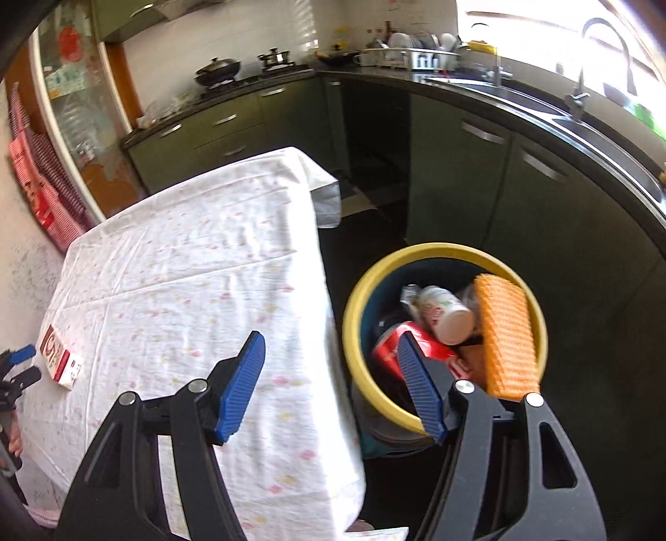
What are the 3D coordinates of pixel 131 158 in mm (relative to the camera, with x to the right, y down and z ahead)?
(-1237, -712, 1113)

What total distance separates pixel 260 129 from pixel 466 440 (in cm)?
162.7

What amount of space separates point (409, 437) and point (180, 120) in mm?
1706

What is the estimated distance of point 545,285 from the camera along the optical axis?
43.9cm

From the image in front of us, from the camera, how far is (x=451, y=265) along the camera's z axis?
308 millimetres

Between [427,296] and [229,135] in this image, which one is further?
[229,135]

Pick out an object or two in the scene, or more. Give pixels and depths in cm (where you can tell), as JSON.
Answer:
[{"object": "red can", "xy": [387, 345], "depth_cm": 24.4}, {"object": "yellow-rimmed bin", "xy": [443, 251], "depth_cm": 30.4}, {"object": "orange foam net", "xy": [505, 337]}, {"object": "paper cup", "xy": [445, 310], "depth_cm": 24.8}]

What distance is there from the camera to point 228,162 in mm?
1399

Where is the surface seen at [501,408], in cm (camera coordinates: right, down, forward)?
(5.8, 4.6, 6.3)

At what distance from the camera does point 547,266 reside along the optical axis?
1.375ft

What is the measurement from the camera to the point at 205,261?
27.9 centimetres

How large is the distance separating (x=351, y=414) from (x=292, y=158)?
0.376 metres

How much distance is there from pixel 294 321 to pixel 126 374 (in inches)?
7.86

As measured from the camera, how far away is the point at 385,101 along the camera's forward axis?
30.64 inches

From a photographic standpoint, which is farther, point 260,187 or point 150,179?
point 150,179

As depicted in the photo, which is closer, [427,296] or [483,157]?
[427,296]

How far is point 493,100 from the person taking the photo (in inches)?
16.10

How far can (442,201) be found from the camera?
29.50 inches
